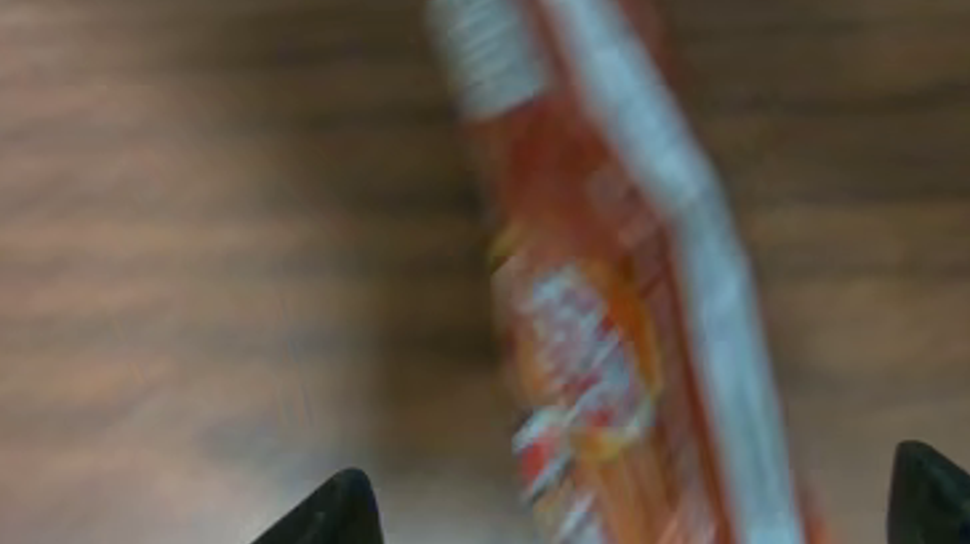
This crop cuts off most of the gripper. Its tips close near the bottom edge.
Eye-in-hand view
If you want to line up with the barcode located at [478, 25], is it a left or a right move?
left
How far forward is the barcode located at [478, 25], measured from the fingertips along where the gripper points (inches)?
3.6 in
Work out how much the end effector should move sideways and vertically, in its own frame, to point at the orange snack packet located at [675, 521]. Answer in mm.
right: 11 mm, down: 40 mm
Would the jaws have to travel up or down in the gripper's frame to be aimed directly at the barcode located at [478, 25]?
up
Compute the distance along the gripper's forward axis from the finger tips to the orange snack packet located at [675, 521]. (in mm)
44 mm
